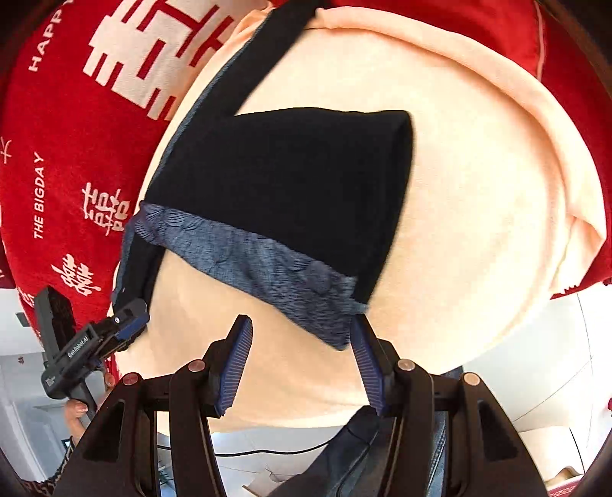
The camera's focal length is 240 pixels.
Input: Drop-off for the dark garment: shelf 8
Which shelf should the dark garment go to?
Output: The dark garment should go to shelf 8.
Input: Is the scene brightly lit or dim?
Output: brightly lit
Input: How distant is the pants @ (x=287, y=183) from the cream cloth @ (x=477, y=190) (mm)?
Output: 122 mm.
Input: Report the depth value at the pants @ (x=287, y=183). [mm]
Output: 157 mm.
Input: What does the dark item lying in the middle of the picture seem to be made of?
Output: It seems to be made of soft fabric.
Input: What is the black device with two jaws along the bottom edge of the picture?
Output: a robot gripper
